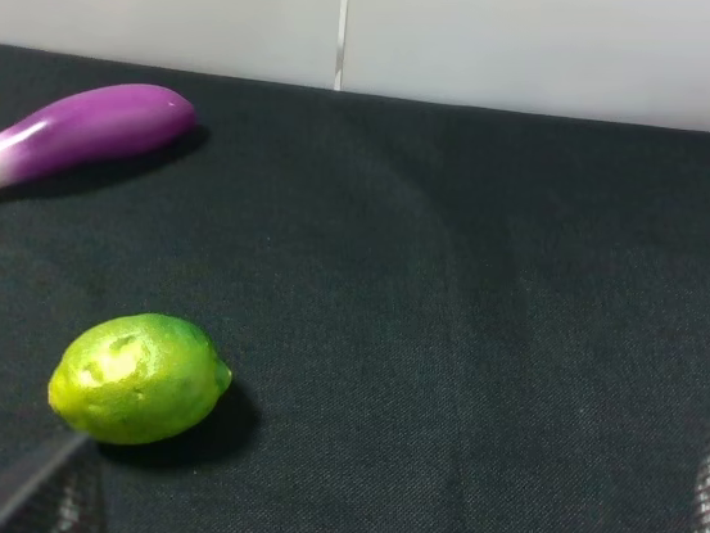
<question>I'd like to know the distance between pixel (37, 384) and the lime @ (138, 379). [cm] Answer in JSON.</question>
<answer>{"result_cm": 9.1}</answer>
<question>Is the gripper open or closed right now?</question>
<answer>Open</answer>
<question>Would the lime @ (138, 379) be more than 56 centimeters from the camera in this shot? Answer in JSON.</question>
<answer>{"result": false}</answer>
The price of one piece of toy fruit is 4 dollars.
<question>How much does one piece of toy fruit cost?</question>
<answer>4 dollars</answer>
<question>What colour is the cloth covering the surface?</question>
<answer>The cloth is black.</answer>
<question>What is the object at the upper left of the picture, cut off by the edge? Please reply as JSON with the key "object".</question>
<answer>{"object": "eggplant"}</answer>
